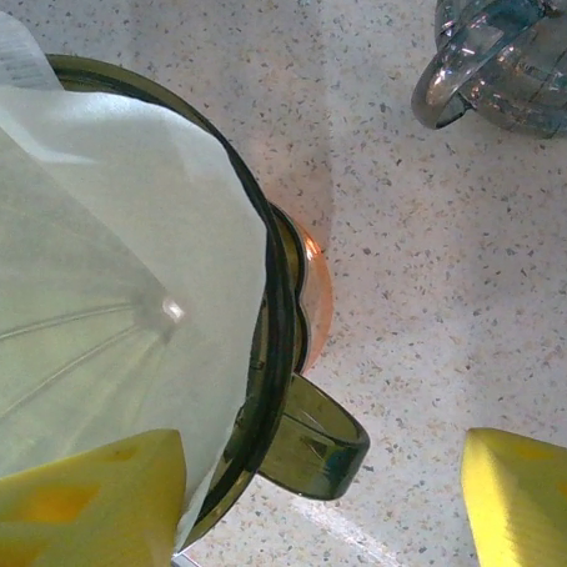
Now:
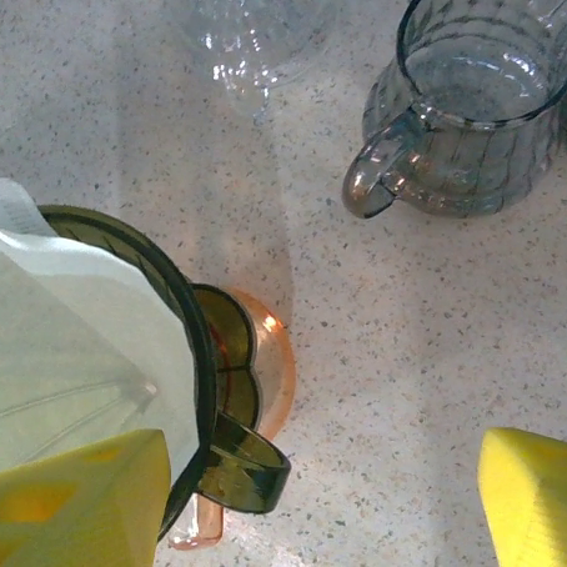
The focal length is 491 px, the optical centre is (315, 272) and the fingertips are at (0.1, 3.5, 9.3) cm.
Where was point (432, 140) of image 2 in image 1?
[542, 29]
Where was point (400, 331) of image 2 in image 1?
[453, 266]
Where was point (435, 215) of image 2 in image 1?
[511, 132]
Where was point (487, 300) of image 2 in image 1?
[558, 238]
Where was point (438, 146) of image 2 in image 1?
[548, 38]
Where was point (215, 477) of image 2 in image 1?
[275, 451]
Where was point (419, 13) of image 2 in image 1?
out of view
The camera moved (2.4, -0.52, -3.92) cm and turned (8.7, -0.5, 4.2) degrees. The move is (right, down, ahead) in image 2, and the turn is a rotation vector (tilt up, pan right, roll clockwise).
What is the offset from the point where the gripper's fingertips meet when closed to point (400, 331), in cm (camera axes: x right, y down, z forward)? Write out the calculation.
In image 1: (453, 266)
Lens distortion: small
Without the rotation = (453, 266) rotated by (-8.7, 0.5, -4.2) degrees = (461, 331)
Parallax in x = 461 - 400 = 61 px
Pixels from centre = 461 - 315 = 146 px
Depth = (focal length · move right - pixels from centre · move ahead) / parallax = (491 · 2.4 - 146 · (-3.92)) / 61 = (1178.4 - (-572.32)) / 61 = 1750.72 / 61 = 28.7 cm
Right of the camera = (x - centre x) · depth / focal length = (400 - 315) · 28.7 / 491 = 5.0 cm
Down from the camera = (y - centre y) · depth / focal length = (331 - 272) · 28.7 / 491 = 3.4 cm
Offset = (right, down, depth) - fingertips = (5.0, 3.4, 28.7) - (0.1, 3.5, 9.3) = (4.9, -0.1, 19.4) cm
Is that point where the fingertips would close? no
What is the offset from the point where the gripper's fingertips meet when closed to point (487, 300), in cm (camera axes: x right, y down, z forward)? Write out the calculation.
In image 1: (558, 238)
Lens distortion: small
Without the rotation = (558, 238) rotated by (-8.7, 0.5, -4.2) degrees = (563, 295)
Parallax in x = 563 - 487 = 76 px
Pixels from centre = 563 - 315 = 248 px
Depth = (focal length · move right - pixels from centre · move ahead) / parallax = (491 · 2.4 - 248 · (-3.92)) / 76 = (1178.4 - (-972.16)) / 76 = 2150.56 / 76 = 28.3 cm
Right of the camera = (x - centre x) · depth / focal length = (487 - 315) · 28.3 / 491 = 9.9 cm
Down from the camera = (y - centre y) · depth / focal length = (300 - 272) · 28.3 / 491 = 1.6 cm
Offset = (right, down, depth) - fingertips = (9.9, 1.6, 28.3) - (0.1, 3.5, 9.3) = (9.8, -1.9, 19.0) cm
Is that point where the fingertips would close? no
